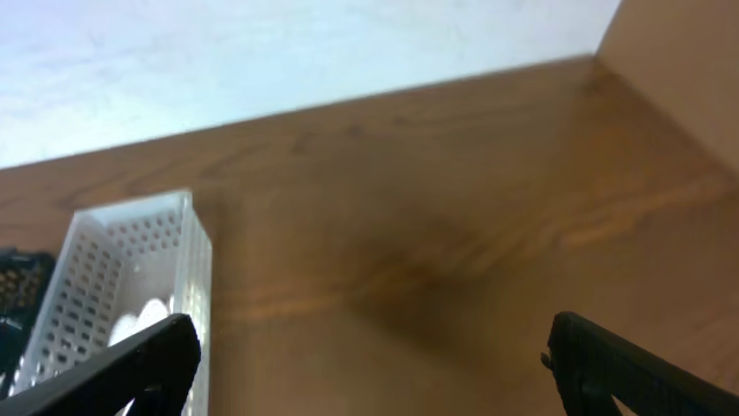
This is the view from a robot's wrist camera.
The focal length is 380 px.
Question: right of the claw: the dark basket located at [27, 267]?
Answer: no

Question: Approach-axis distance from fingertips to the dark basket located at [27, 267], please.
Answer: Looks like 23 centimetres.

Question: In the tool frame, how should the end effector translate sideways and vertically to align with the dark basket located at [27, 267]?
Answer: Move the gripper 34 centimetres to the left and 14 centimetres down.

